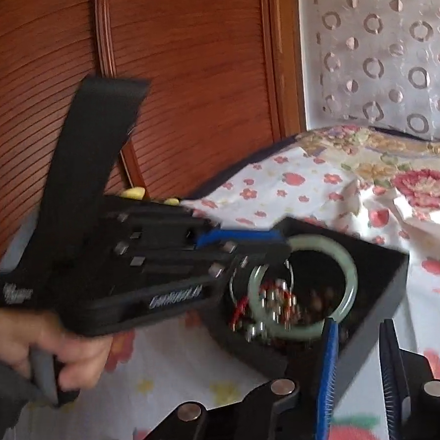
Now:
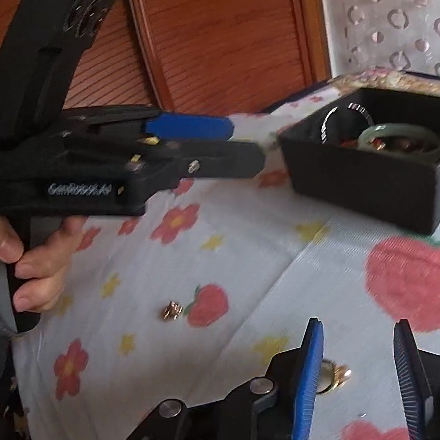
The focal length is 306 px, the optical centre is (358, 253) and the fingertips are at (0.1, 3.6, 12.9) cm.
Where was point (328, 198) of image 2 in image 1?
[238, 355]
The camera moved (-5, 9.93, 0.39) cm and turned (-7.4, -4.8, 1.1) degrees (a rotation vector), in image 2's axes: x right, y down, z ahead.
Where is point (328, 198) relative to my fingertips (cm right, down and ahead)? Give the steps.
In image 1: (238, 355)
Lens distortion: too large to triangulate
Depth ≈ 23.5 cm
Right of the camera = (x − centre x) × depth ÷ focal length = (328 − 358) × 23.5 ÷ 306 = -2.3 cm
Down from the camera = (y − centre y) × depth ÷ focal length = (198 − 253) × 23.5 ÷ 306 = -4.2 cm
From the fingertips = (right, down, depth) − fingertips = (-2.3, -4.2, 23.5) − (0.1, 3.6, 12.9) = (-2.4, -7.8, 10.6) cm
If I closed now, would that point be between the fingertips? no
